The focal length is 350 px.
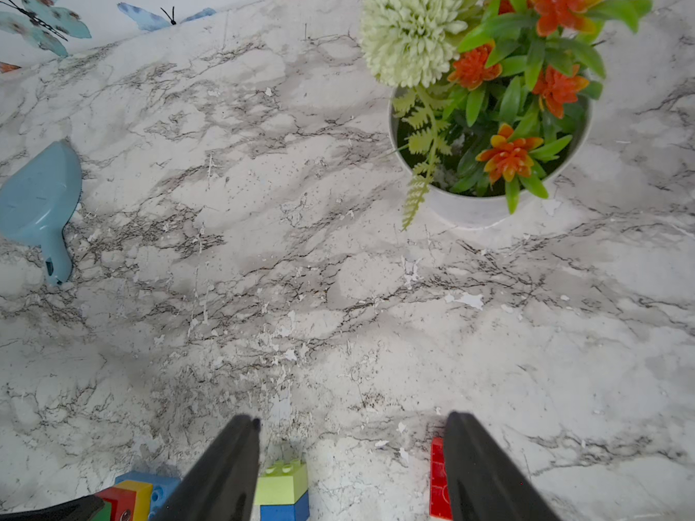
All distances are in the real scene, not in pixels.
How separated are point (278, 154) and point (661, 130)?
1.218 ft

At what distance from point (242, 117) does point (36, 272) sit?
1.146 feet

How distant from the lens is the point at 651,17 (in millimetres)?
323

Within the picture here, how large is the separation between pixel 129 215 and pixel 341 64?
1.068 ft

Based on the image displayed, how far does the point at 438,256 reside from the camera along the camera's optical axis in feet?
1.09

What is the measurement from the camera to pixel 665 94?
307 millimetres

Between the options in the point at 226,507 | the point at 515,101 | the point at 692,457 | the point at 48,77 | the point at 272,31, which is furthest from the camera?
the point at 48,77

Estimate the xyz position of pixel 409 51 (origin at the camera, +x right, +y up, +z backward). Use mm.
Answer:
(34, 109, -189)

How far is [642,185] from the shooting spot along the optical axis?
300 mm

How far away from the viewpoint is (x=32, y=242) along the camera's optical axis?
47.0 centimetres

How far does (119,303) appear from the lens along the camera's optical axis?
42.3 centimetres

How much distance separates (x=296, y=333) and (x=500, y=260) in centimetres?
20.6

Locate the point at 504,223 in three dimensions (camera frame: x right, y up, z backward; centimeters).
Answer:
(14.5, 3.2, -32.3)

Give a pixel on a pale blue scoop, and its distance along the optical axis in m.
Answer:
(38, 200), 0.465 m

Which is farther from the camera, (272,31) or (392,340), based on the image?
(272,31)

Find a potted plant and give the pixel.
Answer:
(487, 91)

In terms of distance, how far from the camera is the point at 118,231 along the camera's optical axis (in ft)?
1.47

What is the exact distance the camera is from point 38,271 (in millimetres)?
471

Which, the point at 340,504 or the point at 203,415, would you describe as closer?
the point at 340,504
